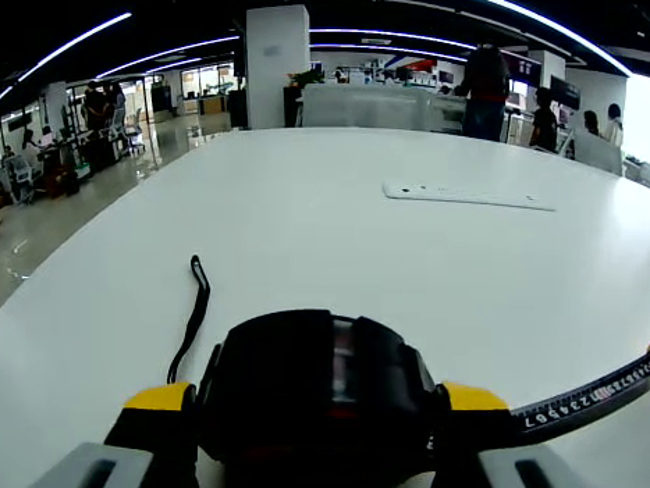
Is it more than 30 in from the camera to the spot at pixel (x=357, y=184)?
no
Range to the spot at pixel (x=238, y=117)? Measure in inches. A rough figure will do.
~194 in
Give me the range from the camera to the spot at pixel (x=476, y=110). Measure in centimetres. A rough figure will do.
~245 cm
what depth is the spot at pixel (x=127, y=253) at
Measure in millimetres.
~270 mm
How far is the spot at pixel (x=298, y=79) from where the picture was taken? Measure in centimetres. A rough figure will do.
~318 cm
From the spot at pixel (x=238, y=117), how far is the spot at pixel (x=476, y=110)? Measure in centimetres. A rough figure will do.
~411 cm
